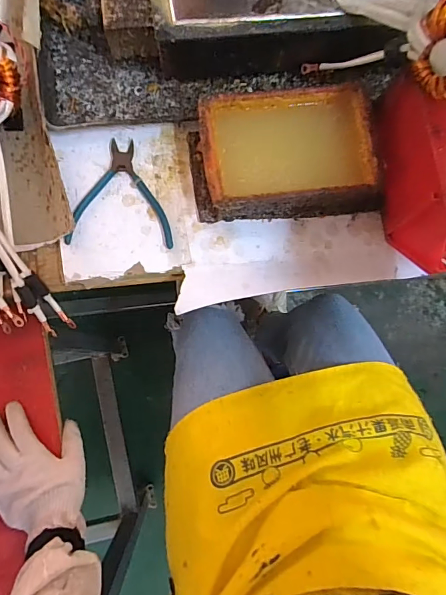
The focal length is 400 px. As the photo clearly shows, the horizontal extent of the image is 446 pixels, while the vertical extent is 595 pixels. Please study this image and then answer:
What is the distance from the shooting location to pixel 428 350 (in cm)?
140.6

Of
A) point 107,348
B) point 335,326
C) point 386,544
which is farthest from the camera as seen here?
point 107,348

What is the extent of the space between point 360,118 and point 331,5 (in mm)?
134

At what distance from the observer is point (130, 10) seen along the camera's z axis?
18.08 inches

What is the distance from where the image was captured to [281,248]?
50.4 centimetres

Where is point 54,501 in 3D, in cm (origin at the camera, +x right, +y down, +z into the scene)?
(-20.1, 24.3, 47.9)

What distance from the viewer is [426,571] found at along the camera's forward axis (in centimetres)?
40.8

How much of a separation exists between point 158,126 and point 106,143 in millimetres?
70

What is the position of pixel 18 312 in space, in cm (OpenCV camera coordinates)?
(-25.9, 1.9, 50.9)

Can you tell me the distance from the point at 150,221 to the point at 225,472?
316 millimetres

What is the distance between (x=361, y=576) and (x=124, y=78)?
2.083 feet

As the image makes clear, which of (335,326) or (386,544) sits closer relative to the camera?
(386,544)

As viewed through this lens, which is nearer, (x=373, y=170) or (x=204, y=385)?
(x=373, y=170)

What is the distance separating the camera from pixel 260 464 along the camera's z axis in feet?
1.596

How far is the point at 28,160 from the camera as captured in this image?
0.526 metres

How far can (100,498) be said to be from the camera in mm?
1223

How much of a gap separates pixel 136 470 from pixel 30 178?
3.000 feet

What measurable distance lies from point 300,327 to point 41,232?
0.403m

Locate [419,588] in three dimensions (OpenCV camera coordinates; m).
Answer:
(0.192, 0.285, 0.393)

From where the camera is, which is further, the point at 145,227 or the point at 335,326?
the point at 335,326

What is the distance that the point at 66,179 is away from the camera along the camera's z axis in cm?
50.1

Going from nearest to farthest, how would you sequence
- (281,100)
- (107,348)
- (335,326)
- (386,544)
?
(386,544)
(281,100)
(335,326)
(107,348)

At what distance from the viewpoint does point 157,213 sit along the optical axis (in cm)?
49.6
